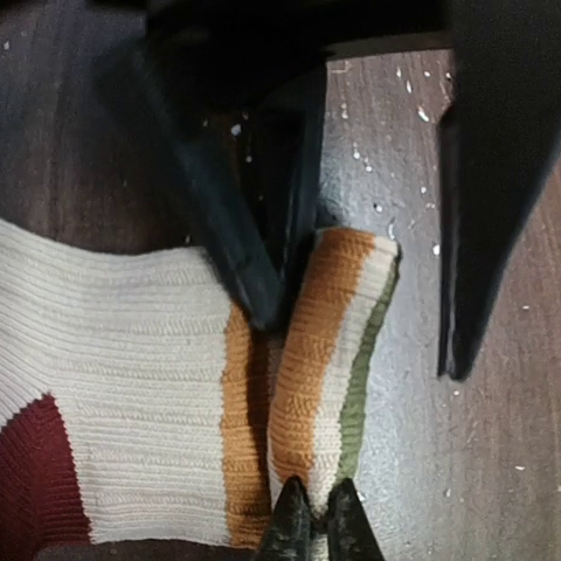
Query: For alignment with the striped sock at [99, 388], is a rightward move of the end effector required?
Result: no
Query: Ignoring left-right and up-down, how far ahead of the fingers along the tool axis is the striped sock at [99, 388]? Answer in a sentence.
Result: Projected onto the approach axis, the distance from the fingertips to the striped sock at [99, 388] comes to 0.007 m.
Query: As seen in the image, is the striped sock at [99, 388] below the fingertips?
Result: No.
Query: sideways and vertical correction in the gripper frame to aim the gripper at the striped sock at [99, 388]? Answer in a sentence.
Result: To line the gripper up with the striped sock at [99, 388] in its own frame, it should move 0.056 m left and 0.028 m up.
